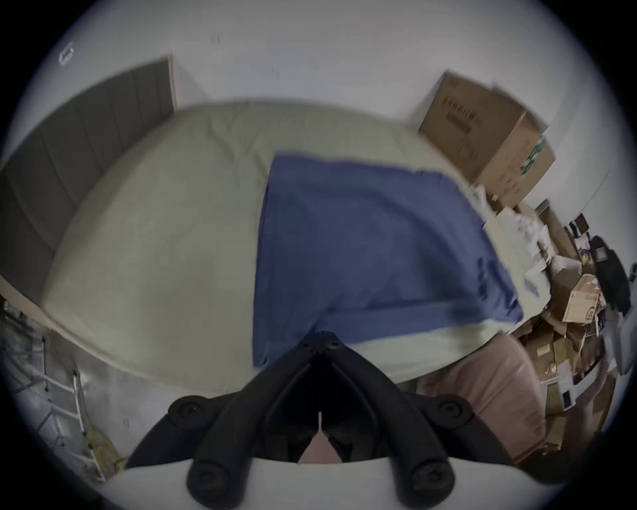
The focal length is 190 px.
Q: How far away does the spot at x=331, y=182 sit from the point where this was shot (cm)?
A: approximately 39.9 cm
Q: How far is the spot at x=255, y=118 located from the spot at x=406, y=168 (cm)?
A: approximately 57.1 cm
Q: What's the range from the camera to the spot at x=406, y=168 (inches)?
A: approximately 20.9 in
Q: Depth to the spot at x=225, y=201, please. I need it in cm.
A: approximately 31.9 cm
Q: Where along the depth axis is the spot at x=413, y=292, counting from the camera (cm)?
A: approximately 29.6 cm
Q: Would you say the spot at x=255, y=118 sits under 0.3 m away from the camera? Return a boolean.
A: false
